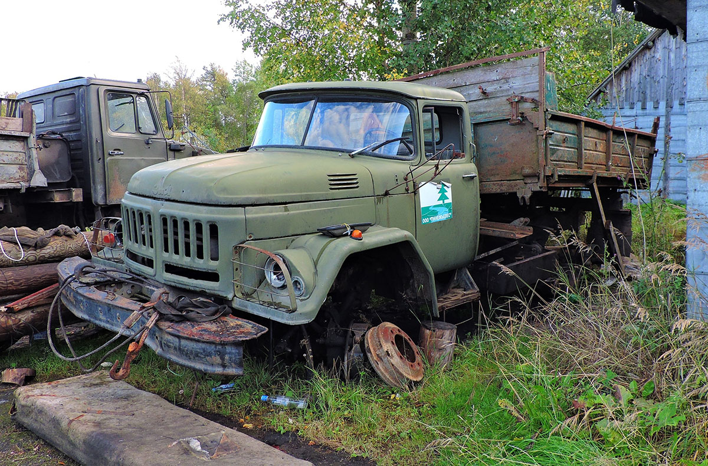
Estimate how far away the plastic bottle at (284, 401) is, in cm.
393.2
